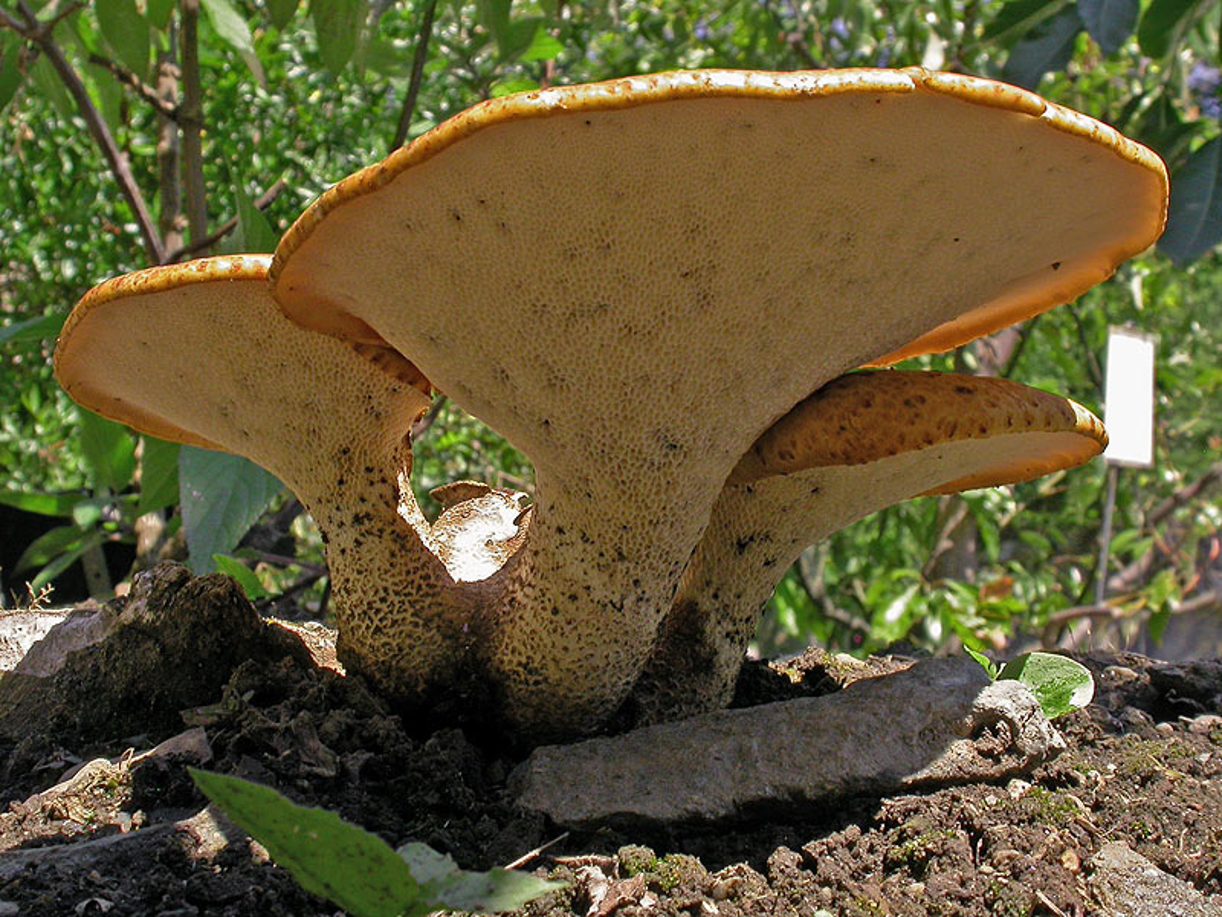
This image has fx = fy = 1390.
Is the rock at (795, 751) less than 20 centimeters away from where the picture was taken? No.
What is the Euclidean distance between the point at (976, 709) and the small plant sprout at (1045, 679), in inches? 2.3 inches.
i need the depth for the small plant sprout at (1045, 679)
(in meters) 0.467 meters.
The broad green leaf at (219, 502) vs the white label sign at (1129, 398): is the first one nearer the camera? Yes.
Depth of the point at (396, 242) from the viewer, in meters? 0.340 meters.
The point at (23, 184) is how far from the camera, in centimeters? 100.6 centimeters.
